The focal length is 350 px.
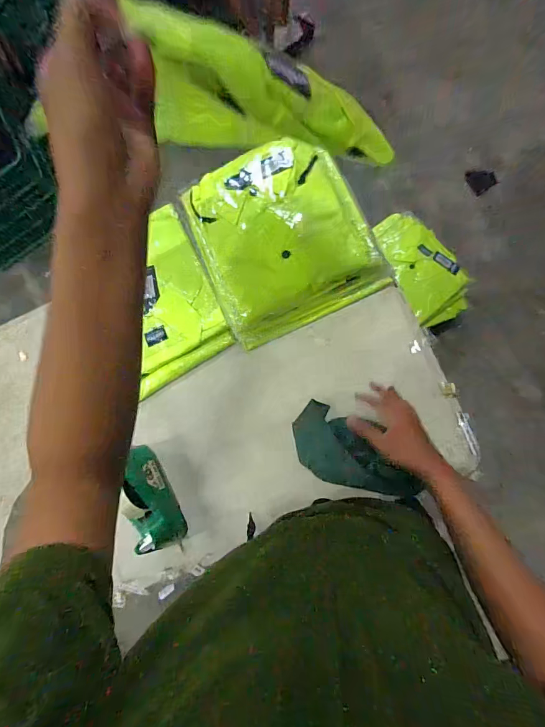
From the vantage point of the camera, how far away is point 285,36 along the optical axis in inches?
54.91

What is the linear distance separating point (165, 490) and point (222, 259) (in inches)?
18.28

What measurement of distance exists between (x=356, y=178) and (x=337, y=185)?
3.211 feet

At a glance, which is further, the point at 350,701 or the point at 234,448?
the point at 234,448

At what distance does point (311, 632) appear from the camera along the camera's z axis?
0.358 meters

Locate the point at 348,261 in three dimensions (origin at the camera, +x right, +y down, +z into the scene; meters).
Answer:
(0.134, -0.179, 0.615)

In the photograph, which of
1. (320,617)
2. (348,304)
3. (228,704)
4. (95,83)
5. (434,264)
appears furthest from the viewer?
(434,264)

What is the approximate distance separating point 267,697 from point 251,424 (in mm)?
426

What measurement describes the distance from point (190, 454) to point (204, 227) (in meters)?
0.455

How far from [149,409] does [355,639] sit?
0.526 m

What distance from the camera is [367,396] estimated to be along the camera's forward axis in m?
0.572

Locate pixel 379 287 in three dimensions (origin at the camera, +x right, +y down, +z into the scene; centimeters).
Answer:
(20.5, -14.5, 67.1)

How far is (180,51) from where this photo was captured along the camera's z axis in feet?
0.747

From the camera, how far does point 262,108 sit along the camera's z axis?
0.932 ft

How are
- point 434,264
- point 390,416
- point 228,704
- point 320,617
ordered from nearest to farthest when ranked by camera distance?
point 228,704, point 320,617, point 390,416, point 434,264

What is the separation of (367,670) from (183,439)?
48.5 centimetres

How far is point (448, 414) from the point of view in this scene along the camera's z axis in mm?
642

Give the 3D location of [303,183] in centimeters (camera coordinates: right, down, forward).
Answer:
(5.9, -33.7, 65.5)

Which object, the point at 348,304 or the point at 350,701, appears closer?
the point at 350,701

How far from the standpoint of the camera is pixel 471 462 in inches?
24.16

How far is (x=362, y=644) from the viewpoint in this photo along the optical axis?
356 mm

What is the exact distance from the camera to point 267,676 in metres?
0.332

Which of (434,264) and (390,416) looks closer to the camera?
(390,416)
